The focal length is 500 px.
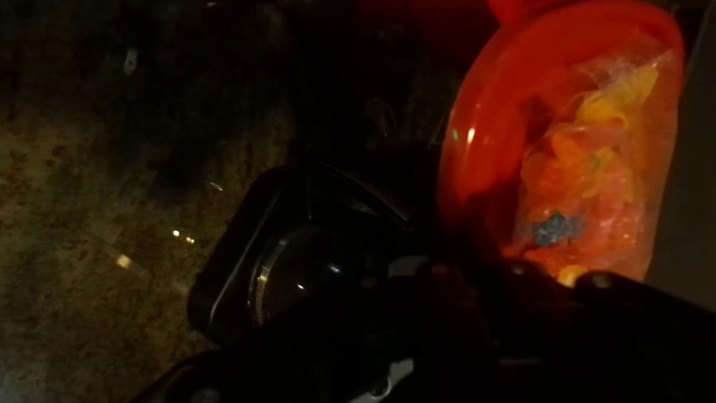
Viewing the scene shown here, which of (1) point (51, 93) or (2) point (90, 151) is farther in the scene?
(2) point (90, 151)

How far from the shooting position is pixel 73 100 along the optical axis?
396 mm

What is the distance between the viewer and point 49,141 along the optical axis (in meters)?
0.39

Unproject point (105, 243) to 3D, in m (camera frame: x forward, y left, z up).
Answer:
(0.440, 0.223, -0.037)

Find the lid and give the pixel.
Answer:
(497, 109)

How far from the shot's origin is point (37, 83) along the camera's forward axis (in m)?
0.38

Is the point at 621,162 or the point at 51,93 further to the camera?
the point at 51,93

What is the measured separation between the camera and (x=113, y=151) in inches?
16.80

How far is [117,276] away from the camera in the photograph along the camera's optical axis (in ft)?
1.49

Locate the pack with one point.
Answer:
[599, 178]

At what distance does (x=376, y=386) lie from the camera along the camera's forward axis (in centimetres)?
12.3

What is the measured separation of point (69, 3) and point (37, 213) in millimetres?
165

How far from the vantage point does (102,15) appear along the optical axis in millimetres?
397

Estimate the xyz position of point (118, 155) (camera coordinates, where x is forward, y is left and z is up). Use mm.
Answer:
(431, 208, 39)

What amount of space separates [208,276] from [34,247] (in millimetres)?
156

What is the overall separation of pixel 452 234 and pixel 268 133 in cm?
40.4

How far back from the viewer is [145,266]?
0.47 meters

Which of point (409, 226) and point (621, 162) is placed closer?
point (621, 162)

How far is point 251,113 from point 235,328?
0.22m
